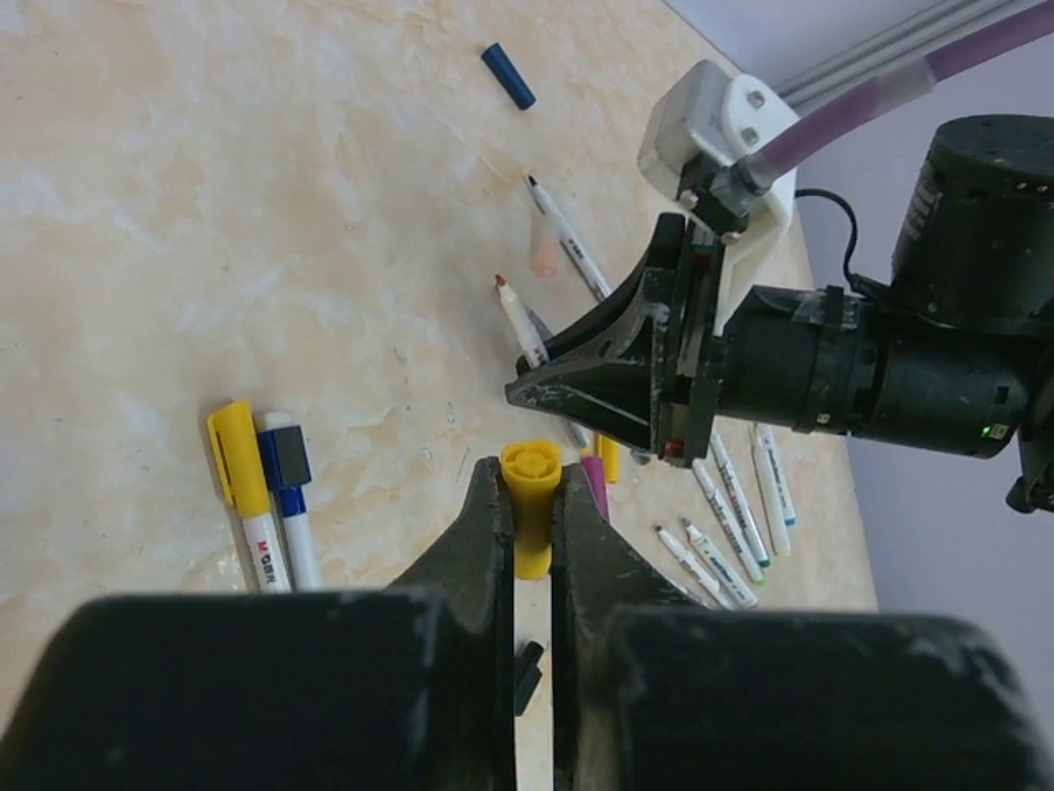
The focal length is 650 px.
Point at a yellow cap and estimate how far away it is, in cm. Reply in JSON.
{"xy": [233, 432], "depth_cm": 22.5}
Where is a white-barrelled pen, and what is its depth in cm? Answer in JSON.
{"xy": [671, 542], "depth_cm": 42.5}
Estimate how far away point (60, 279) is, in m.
0.204
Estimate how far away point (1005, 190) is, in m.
0.186
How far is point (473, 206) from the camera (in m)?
0.355
